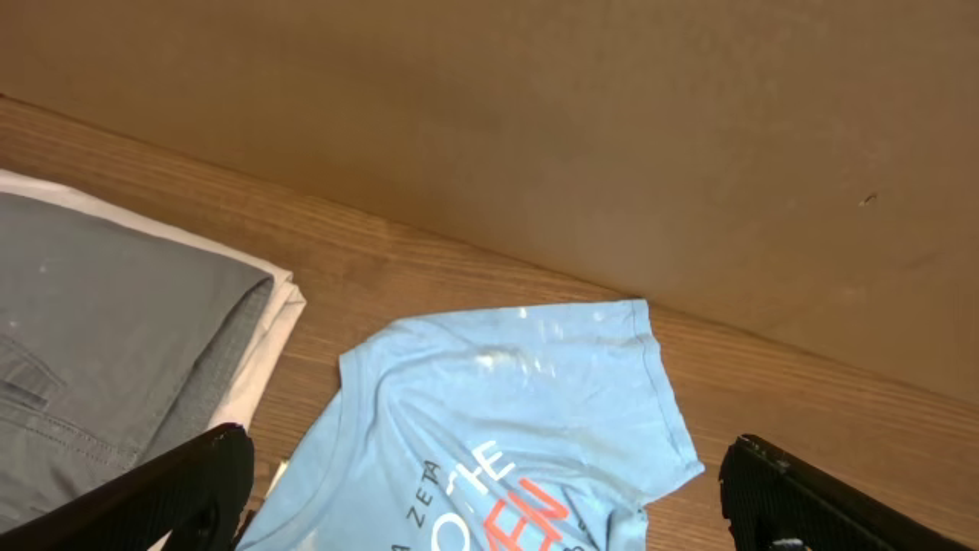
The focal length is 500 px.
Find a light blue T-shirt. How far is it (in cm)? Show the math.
Position in the image: (497, 441)
Edge pixels: (314, 425), (684, 425)
Size in pixels = 684 − 314 = 370 px
True size ≈ 35.3 cm
Depth = focal length × true size ÷ size in pixels = 500 × 35.3 ÷ 370 = 47.7 cm
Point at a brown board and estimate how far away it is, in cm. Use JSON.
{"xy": [709, 152], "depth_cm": 34.5}
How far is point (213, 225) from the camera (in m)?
0.466
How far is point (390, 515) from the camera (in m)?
0.396
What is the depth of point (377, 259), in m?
0.496
